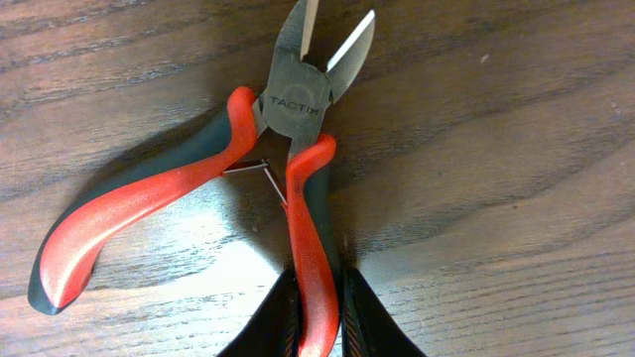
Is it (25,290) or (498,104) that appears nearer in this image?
(498,104)

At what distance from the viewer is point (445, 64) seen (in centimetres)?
7.1

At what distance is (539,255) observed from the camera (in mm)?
93

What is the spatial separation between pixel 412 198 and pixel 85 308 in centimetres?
10.4

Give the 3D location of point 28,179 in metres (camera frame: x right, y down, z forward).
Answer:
(-0.073, 0.001, 0.081)

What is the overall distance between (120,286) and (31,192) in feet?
0.12

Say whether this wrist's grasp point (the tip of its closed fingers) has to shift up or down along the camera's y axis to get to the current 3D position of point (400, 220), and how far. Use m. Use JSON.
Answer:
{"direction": "up", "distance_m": 0.023}

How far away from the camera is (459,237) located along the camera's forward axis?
90mm

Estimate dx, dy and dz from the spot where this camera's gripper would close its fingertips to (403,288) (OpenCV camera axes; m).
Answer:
(0.027, -0.001, 0.002)

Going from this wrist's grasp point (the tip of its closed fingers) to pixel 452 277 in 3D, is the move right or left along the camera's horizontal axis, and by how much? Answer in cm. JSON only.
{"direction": "right", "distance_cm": 4.1}

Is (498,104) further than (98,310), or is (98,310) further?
(98,310)

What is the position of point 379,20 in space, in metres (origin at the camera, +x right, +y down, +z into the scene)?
(0.014, -0.033, 0.068)

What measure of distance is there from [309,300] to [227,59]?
62 mm

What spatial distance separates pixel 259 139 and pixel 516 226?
74 mm

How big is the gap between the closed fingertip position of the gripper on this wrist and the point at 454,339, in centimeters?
5.2

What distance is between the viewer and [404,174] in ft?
0.27

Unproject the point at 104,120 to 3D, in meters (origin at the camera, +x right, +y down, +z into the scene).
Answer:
(-0.050, -0.013, 0.076)

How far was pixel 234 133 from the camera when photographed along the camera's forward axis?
2.92 inches

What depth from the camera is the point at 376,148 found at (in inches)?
3.11

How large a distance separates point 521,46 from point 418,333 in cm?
8.8

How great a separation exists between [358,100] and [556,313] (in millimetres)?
95

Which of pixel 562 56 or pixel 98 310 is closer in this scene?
pixel 562 56

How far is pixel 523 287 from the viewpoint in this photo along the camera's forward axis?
0.10 metres

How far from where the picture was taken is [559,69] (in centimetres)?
7.2

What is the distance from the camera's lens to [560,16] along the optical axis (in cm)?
6.8
